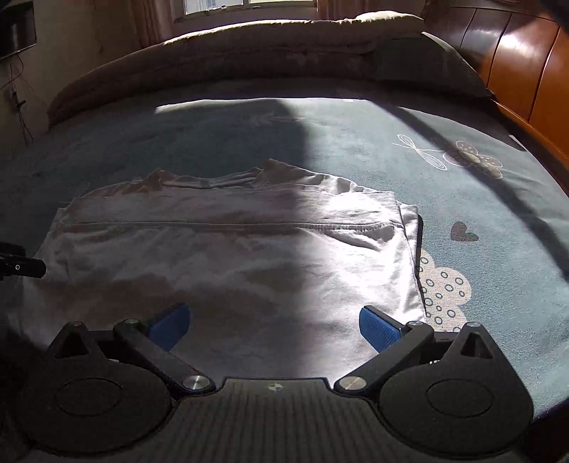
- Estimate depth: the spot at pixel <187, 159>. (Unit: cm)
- 41.4 cm
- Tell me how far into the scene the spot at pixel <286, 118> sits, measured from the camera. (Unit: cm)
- 50.1 cm
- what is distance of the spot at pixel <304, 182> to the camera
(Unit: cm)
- 32.5 cm
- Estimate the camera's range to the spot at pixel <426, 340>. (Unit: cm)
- 7.7 cm
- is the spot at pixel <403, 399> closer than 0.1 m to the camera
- yes
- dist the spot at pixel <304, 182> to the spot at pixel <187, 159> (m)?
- 0.214 m
